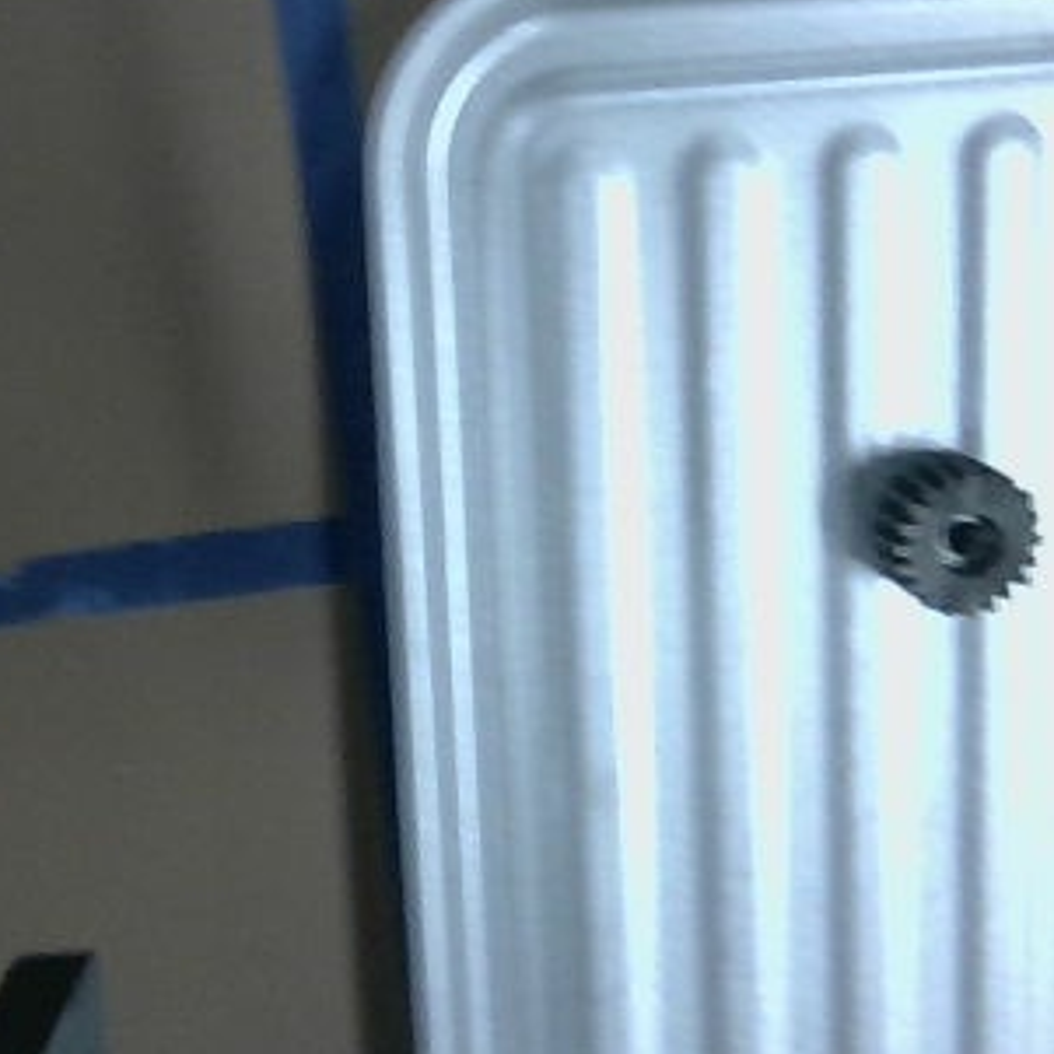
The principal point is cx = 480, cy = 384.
Roughly where is the small black toothed bearing gear relative to the camera, in cm? Use x right, y forward, z up for the axes and give x, y, z.
=> (6.6, 22.4, -1.9)
